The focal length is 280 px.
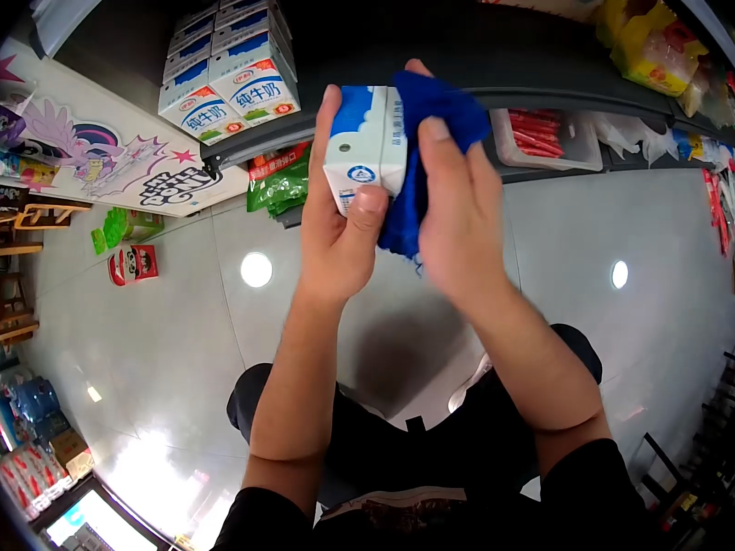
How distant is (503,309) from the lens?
0.542ft

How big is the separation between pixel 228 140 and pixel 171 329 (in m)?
0.710

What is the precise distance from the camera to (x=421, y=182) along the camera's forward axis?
0.446ft

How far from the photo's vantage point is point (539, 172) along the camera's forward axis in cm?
50.2

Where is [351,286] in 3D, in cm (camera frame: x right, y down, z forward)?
(-1.1, 0.8, 19.8)

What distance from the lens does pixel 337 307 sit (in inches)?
9.39

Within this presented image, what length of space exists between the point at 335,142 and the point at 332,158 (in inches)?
0.40

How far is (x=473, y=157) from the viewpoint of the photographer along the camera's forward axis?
0.133 metres

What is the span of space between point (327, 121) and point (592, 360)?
44.3 cm

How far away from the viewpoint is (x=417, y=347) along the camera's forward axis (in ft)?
2.328

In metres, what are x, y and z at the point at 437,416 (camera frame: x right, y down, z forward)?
(0.193, 0.398, 0.707)

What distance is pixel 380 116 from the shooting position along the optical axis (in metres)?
0.134

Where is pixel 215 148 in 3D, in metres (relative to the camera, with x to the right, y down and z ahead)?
(-0.196, -0.161, 0.297)

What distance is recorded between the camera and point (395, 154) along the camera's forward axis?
130mm

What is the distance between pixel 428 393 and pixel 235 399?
0.527 meters

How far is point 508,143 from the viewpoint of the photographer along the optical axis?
43.5cm
